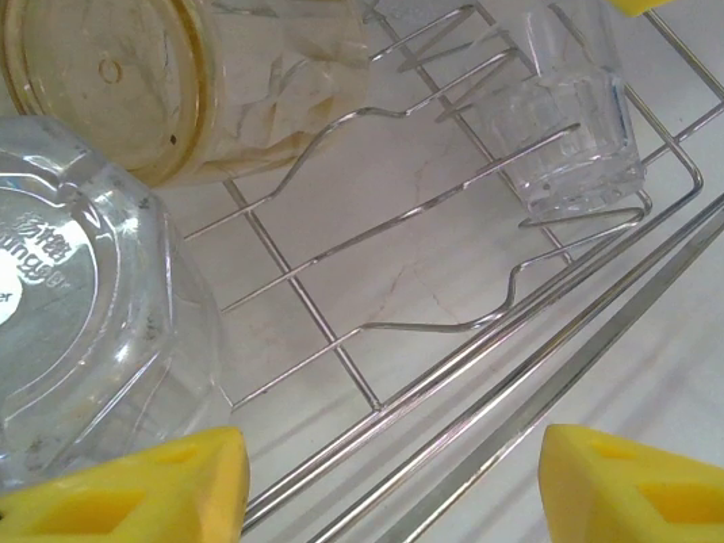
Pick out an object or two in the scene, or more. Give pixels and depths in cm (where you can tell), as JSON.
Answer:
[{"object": "amber cup", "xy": [182, 48], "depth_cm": 12.1}, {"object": "upturned clear cup", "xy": [46, 298]}]

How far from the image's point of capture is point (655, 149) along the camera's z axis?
0.300 metres

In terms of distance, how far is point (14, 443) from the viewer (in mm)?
86

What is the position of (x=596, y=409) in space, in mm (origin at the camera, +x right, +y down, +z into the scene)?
(103, 61, 231)

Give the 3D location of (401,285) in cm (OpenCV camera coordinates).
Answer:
(1.7, 0.6, 23.0)

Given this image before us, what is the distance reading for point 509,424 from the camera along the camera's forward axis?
0.219 m

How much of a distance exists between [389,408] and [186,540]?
5.65 inches

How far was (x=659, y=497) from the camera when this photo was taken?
69 millimetres

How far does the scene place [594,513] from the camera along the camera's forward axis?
2.76 inches

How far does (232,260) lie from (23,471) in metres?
0.133

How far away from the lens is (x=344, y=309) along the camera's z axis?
22.0cm

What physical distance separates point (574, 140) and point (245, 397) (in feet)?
0.519

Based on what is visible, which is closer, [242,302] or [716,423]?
[242,302]

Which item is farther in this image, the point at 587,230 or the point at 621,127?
the point at 587,230

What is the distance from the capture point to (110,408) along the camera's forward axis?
0.306ft

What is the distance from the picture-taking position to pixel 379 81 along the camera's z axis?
267 mm

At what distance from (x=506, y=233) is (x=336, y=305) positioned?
0.092 metres
